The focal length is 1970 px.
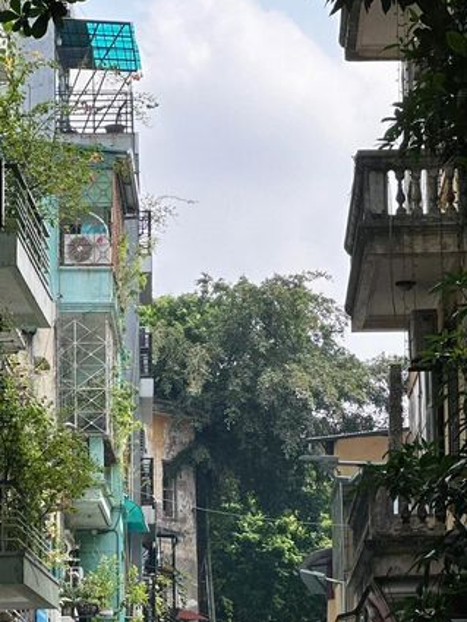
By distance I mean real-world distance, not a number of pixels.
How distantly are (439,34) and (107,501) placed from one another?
42.4m

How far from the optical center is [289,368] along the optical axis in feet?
250

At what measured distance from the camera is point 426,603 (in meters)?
11.8

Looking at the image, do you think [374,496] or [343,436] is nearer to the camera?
[374,496]

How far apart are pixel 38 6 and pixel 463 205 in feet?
39.7

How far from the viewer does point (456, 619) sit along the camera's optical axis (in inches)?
903

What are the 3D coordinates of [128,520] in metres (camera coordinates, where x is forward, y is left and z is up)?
(60.04, 3.22, -6.38)

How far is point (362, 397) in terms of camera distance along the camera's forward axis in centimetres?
7643

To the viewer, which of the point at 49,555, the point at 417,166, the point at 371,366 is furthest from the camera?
the point at 371,366

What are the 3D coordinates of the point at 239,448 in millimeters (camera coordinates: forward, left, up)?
(79084, -234, -5520)

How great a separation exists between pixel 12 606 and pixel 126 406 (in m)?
18.3

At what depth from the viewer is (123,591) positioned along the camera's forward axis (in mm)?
55490

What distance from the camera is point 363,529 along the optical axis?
26842 millimetres

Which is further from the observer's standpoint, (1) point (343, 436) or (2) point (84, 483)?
(1) point (343, 436)

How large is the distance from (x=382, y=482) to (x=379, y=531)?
1132 cm

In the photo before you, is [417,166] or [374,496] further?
[374,496]

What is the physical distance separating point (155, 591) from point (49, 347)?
25.5 m

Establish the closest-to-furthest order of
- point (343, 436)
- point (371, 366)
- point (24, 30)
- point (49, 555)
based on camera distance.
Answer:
point (24, 30), point (49, 555), point (343, 436), point (371, 366)

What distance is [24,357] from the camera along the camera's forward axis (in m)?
38.6

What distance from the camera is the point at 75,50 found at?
56545 mm

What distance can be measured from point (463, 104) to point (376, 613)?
18.5 meters

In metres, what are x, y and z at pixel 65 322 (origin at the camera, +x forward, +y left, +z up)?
(48.94, 4.16, -0.29)

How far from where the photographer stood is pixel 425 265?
75.2 ft
